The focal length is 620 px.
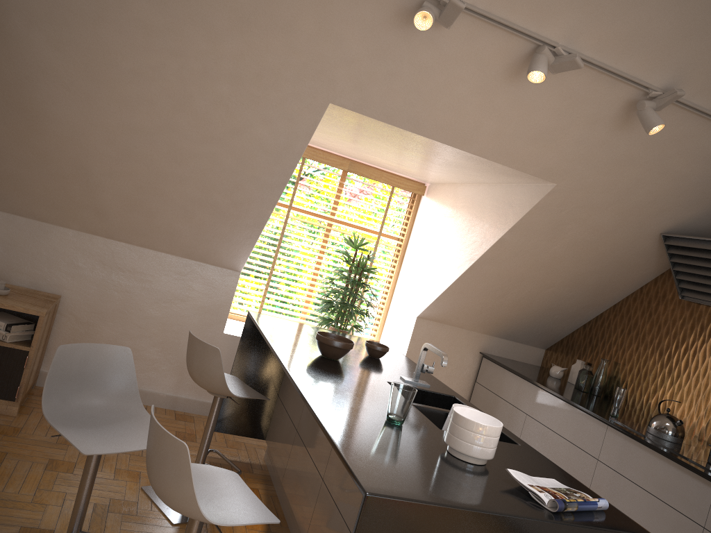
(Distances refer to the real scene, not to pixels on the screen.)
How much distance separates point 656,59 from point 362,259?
8.46 ft

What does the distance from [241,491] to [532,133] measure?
2.33 m

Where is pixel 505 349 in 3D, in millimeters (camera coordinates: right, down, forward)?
(1266, 923, 5203)

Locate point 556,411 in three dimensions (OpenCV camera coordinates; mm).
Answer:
(1340, 1139, 4100)

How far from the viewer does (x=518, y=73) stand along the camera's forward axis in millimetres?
3025

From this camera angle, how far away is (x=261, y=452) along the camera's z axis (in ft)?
13.5

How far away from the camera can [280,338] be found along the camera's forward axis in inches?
131

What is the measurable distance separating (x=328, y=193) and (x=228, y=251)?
1.32 m

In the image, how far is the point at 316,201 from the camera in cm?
516

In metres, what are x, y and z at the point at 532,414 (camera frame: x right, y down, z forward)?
(1.24, 1.22, 4.31)

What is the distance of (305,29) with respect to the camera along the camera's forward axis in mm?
2859

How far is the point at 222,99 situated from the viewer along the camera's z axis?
321 centimetres

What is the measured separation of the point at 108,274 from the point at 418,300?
7.71 ft

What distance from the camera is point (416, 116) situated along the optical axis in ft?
10.7

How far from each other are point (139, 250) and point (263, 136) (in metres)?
1.47

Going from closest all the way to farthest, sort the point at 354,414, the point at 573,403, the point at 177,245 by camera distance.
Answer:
the point at 354,414, the point at 573,403, the point at 177,245

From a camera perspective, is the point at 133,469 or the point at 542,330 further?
the point at 542,330

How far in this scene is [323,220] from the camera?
5224 millimetres

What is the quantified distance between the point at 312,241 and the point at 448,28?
108 inches

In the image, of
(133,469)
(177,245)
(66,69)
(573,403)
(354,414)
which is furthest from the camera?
(177,245)

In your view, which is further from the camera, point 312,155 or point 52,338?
point 312,155

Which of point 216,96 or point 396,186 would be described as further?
point 396,186

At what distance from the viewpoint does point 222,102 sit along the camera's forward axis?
3220mm
